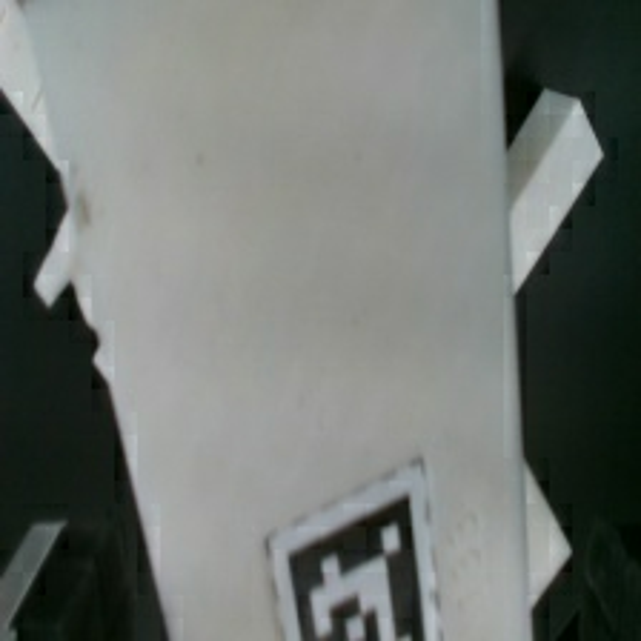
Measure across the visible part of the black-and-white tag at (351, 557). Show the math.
Physical span ≈ 2.5 cm
Edges: (274, 564), (431, 550)
Span in pixels = sqrt((431 - 274)^2 + (564 - 550)^2) = 158 px
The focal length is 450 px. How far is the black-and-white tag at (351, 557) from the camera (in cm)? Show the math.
Distance = focal length * physical span / span in pixels = 450 * 2.5 / 158 = 7.1 cm
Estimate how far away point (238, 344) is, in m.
0.063
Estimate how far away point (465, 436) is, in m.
0.069
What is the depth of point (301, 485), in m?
0.068
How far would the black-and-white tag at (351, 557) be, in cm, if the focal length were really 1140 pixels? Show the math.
Distance = focal length * physical span / span in pixels = 1140 * 2.5 / 158 = 18.0 cm
